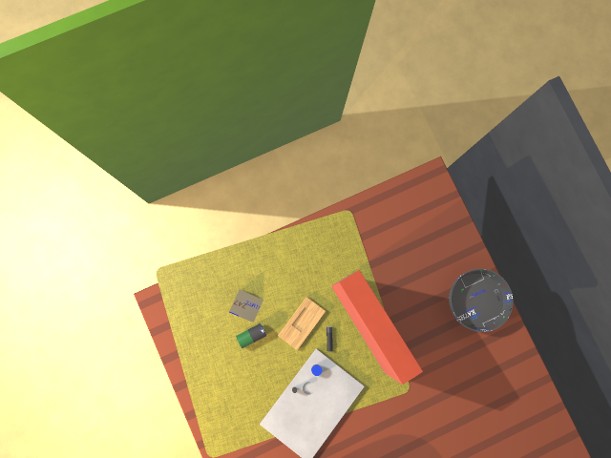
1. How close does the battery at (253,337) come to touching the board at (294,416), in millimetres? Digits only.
86
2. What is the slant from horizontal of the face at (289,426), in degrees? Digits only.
0
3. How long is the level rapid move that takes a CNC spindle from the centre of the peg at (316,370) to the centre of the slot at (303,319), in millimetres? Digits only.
93
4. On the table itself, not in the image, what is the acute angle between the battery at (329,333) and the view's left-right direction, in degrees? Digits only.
89
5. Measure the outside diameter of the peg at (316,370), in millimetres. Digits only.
19
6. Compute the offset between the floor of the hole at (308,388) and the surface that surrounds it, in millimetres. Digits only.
4
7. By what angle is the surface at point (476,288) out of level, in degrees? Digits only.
0
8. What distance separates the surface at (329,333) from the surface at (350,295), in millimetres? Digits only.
170
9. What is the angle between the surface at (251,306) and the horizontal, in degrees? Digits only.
30
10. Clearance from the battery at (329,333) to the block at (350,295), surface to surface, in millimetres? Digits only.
39
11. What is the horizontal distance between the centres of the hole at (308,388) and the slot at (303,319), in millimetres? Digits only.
123
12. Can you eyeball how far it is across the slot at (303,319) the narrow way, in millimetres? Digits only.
22
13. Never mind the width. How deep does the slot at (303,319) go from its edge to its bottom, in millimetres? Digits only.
4
